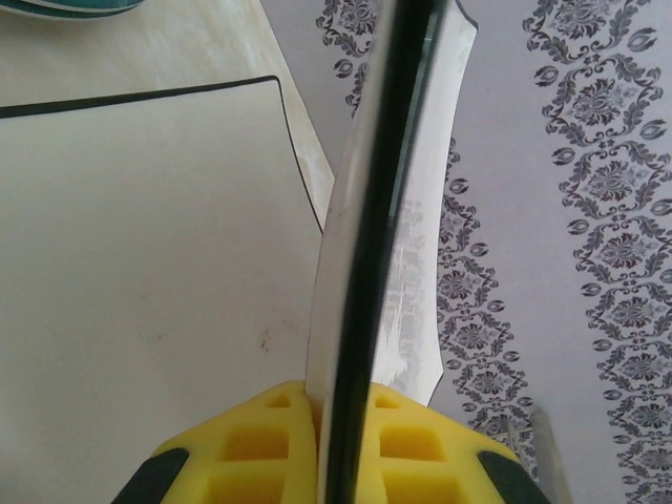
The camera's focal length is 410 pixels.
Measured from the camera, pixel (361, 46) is 30.8cm away.
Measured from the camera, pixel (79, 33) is 16.5cm away.
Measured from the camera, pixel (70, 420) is 13.0cm away.
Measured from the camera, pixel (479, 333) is 39.4cm away.
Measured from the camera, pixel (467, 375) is 42.0cm away.
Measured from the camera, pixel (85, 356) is 13.9cm away.
